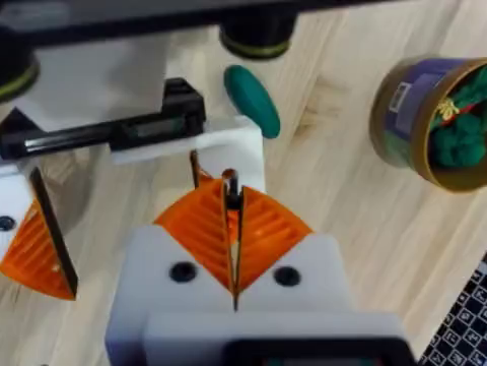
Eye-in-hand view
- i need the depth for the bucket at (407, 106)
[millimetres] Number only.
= 389
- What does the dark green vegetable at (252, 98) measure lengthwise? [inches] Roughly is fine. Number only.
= 4
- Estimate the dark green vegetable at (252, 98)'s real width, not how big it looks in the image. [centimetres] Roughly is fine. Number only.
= 3
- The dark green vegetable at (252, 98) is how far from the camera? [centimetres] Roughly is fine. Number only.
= 37
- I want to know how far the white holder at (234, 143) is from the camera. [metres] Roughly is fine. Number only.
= 0.21
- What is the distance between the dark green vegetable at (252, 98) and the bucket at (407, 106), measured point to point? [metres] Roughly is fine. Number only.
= 0.17
